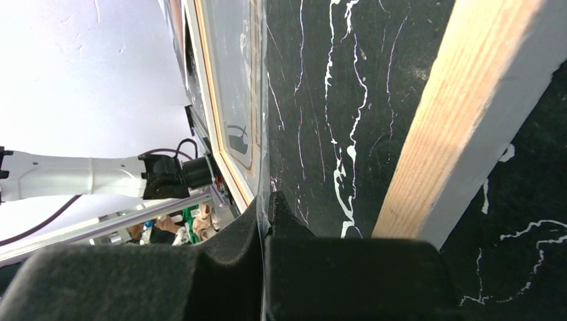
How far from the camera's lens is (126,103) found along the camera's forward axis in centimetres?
75.7

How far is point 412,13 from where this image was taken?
3.47 inches

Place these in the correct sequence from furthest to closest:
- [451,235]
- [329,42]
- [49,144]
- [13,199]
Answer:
[49,144] > [13,199] > [329,42] > [451,235]

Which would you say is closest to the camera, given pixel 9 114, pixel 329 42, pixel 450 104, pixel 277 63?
pixel 450 104

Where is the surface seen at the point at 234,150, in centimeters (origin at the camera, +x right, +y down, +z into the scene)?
(-6.6, -1.8, 38.6)

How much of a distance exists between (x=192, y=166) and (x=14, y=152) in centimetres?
26.8

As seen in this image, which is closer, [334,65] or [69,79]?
[334,65]

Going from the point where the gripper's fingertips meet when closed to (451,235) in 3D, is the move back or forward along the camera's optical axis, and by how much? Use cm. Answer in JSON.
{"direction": "back", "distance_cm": 5.1}

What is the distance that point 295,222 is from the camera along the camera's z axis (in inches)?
3.87

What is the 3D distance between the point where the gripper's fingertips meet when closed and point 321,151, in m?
0.042

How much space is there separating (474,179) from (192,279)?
76 mm

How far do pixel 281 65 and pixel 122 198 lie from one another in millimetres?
867

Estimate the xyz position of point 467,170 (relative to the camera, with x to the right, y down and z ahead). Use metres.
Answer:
(0.045, 0.002, 0.071)

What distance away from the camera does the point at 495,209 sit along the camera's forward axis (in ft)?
0.268

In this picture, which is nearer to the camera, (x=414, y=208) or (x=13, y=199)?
(x=414, y=208)

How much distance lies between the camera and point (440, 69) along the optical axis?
0.062m

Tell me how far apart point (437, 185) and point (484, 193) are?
2.3cm

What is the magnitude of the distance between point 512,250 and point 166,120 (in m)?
0.855

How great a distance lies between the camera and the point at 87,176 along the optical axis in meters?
0.476

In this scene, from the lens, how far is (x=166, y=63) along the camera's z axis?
750mm

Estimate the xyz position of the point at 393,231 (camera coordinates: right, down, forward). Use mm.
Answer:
(35, 22, 93)

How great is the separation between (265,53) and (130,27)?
646 millimetres

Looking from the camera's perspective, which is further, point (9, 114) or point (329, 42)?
point (9, 114)

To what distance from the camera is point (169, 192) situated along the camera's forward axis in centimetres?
55.0

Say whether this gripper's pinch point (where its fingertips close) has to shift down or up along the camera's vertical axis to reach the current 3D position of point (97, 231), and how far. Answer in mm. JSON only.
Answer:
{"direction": "down", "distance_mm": 185}

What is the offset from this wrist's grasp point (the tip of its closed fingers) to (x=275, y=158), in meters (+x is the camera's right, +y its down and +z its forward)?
(0.001, -0.022, 0.095)

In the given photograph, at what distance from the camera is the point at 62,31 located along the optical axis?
2.087 ft
